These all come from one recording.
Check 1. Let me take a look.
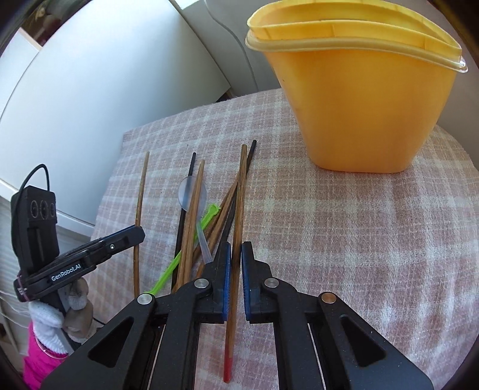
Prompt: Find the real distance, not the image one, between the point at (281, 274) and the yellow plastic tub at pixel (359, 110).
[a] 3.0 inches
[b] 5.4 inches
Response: b

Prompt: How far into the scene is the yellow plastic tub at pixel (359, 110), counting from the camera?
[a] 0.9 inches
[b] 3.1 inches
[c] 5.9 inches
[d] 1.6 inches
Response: b

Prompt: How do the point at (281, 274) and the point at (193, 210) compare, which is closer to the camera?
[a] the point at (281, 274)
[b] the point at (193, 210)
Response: a

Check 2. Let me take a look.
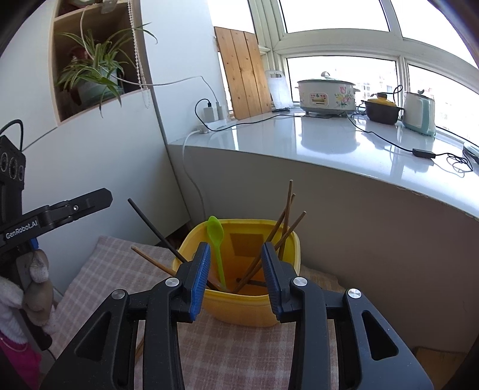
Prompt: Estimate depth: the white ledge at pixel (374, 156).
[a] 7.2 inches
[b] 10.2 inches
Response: b

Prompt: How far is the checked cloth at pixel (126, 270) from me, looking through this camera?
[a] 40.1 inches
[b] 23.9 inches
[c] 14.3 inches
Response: c

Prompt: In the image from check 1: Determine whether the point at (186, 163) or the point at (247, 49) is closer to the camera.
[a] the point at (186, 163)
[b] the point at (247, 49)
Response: a

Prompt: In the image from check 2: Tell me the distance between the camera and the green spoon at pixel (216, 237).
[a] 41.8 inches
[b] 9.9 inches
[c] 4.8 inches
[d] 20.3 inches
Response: b

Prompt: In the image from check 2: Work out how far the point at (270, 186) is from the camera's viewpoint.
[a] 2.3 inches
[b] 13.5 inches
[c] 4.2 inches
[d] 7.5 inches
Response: b

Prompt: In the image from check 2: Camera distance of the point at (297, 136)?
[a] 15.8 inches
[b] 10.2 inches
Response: a

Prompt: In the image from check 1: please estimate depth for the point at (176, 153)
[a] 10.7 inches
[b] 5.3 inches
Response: a

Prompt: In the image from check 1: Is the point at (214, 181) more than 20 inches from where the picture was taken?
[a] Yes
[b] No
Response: b

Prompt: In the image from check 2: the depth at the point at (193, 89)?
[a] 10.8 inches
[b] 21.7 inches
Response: b

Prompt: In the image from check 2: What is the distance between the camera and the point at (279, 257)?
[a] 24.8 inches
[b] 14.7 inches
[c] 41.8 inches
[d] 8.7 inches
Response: d

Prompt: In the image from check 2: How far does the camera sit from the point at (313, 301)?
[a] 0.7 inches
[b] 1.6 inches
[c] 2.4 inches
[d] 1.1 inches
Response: c

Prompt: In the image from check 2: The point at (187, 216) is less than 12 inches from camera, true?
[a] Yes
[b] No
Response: b

